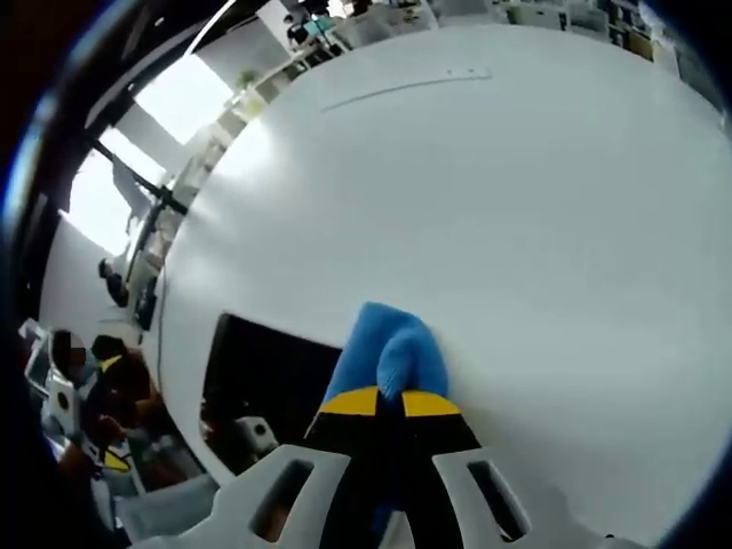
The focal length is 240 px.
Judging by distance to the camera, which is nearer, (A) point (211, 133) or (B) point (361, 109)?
(B) point (361, 109)

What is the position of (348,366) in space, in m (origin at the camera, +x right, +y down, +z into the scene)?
(-0.016, 0.044, 0.117)

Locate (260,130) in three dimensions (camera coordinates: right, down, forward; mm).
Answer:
(-318, -399, 496)

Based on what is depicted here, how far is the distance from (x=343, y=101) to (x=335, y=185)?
0.249 meters

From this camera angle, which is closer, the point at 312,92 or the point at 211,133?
the point at 312,92

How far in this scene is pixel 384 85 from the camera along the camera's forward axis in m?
0.311

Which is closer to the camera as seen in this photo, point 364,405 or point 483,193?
point 364,405

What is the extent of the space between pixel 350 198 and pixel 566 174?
0.192 metres

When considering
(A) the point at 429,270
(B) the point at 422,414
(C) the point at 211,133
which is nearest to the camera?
(B) the point at 422,414

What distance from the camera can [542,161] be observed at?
0.481 feet

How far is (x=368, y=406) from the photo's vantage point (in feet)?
0.294

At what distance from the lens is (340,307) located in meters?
0.170

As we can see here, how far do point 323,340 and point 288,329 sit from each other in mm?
37

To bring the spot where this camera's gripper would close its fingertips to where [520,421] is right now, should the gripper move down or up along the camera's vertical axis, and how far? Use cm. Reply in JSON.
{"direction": "down", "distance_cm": 2.0}

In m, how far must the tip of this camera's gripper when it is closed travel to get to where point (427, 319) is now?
0.039

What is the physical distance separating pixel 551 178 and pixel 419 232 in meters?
0.117

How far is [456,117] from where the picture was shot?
0.206 metres

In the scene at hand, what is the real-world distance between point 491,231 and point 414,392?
0.111m

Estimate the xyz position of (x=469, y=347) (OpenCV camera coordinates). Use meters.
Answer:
(0.050, 0.038, 0.125)

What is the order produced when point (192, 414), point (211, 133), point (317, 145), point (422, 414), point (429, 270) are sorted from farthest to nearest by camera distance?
point (211, 133)
point (317, 145)
point (192, 414)
point (429, 270)
point (422, 414)

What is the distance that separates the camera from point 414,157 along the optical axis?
0.202m

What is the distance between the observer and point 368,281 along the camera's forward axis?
169mm

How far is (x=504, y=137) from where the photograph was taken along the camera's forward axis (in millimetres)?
171

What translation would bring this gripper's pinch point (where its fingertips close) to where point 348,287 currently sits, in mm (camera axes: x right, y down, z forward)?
(-34, -50, 47)

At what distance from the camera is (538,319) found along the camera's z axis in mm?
113

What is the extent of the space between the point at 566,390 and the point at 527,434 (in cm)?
3.2

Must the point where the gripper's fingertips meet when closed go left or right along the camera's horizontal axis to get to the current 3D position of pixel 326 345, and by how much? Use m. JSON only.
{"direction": "left", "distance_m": 0.047}
